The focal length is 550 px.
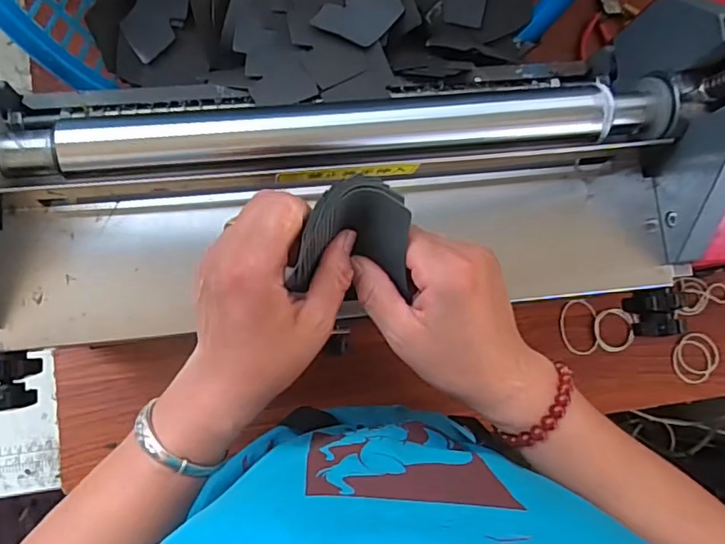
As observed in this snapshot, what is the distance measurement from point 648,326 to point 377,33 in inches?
13.18

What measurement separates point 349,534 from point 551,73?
448mm

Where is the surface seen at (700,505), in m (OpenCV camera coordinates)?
(0.194, 0.135, 0.336)

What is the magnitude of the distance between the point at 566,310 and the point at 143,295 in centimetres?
46.6

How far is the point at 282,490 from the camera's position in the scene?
248 mm

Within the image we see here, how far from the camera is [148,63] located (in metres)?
0.501

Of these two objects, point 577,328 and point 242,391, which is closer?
point 242,391

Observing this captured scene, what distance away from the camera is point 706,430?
1.152 metres

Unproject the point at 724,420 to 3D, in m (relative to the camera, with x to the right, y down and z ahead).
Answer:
(0.701, 0.291, 1.143)

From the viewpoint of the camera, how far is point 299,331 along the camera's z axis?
0.966 ft

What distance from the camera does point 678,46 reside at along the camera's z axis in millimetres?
430

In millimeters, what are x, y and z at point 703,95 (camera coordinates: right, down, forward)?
(236, -123, 416)

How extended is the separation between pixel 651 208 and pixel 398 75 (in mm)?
233

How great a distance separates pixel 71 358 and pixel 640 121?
550 mm

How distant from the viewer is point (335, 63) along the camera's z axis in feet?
1.538

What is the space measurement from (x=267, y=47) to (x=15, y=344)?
31.5 cm

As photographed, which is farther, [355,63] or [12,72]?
[12,72]

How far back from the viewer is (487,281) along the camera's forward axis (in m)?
0.308

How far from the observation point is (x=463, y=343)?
0.297 meters

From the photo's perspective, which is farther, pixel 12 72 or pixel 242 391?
pixel 12 72

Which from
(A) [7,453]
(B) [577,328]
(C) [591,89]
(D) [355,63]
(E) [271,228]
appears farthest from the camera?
(B) [577,328]

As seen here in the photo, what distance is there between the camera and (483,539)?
8.42 inches

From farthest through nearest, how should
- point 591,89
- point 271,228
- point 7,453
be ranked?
point 7,453 → point 591,89 → point 271,228
